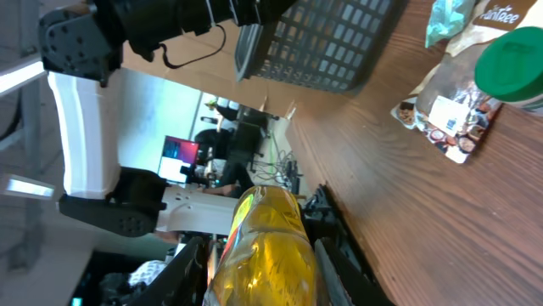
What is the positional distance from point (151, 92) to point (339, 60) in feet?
12.99

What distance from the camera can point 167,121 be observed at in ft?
13.72

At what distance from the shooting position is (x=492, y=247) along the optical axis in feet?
1.01

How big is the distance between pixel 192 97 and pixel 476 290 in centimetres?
413.8

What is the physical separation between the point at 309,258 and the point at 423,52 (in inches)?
20.21

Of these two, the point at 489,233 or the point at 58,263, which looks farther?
the point at 58,263

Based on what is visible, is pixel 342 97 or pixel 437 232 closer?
pixel 437 232

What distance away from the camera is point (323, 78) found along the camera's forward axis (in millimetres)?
612

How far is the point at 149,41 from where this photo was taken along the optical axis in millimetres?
301

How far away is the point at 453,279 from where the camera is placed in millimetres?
338

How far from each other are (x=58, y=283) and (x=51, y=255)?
1.438ft

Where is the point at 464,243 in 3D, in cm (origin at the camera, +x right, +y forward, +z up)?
(24.2, 33.7, -11.3)

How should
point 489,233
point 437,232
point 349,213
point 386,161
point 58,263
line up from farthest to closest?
1. point 58,263
2. point 349,213
3. point 386,161
4. point 437,232
5. point 489,233

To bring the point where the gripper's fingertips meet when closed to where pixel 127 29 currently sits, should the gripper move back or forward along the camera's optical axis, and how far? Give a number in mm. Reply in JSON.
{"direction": "forward", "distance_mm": 191}

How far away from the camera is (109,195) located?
1.331ft

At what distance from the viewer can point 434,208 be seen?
38.7 cm

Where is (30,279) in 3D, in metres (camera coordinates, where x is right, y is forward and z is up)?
(-3.351, 3.827, -1.785)

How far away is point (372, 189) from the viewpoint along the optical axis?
0.52 m

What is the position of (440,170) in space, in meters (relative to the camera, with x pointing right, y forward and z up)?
(0.248, 0.394, -0.027)

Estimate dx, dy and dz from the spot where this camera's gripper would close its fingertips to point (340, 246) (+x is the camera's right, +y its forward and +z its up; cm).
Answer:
(13.8, 43.2, -14.6)

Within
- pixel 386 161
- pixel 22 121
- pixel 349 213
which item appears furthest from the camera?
pixel 22 121

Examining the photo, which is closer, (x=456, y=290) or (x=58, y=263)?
(x=456, y=290)

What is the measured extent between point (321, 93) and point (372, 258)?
1.666 feet

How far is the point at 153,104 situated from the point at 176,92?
1.329ft

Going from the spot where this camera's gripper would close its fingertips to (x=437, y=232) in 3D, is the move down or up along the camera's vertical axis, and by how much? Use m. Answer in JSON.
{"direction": "down", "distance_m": 0.076}

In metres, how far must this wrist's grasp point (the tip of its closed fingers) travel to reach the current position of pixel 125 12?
0.29

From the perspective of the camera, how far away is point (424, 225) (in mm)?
394
